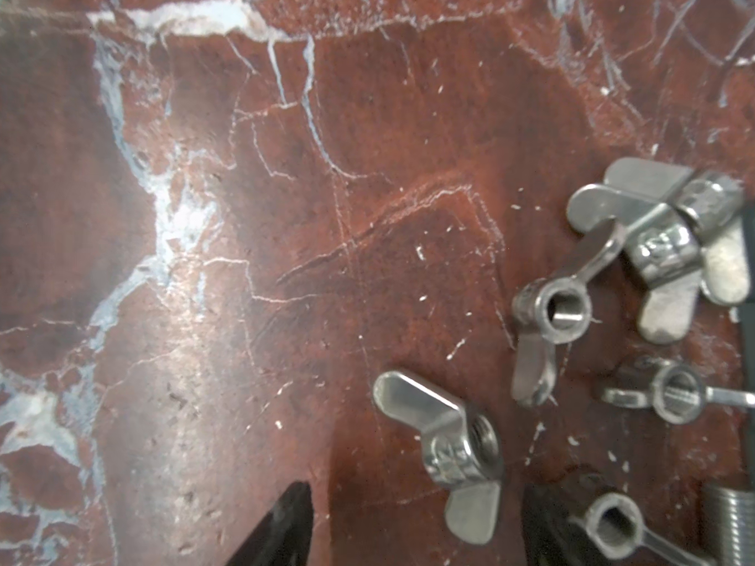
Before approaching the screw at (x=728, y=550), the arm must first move 0.100 m right and 0.035 m down.
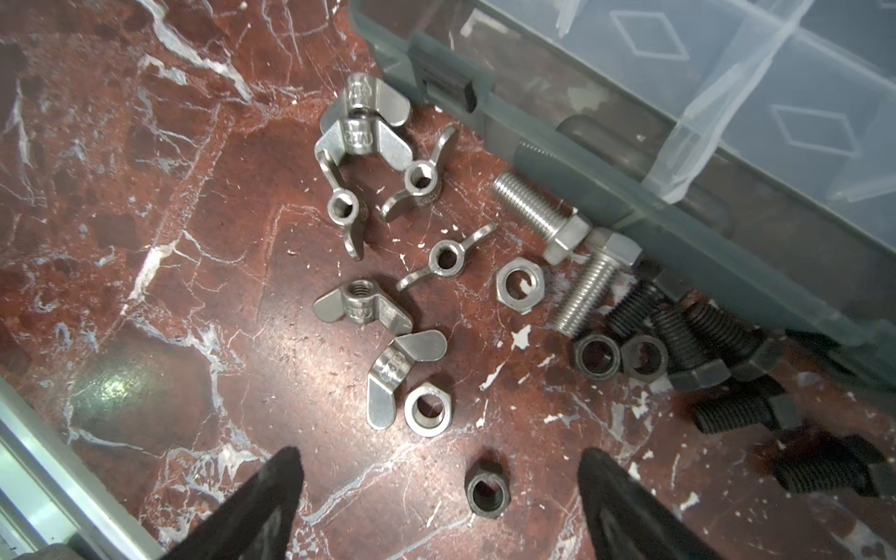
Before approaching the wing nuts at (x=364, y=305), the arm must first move 0.035 m left and 0.007 m up.
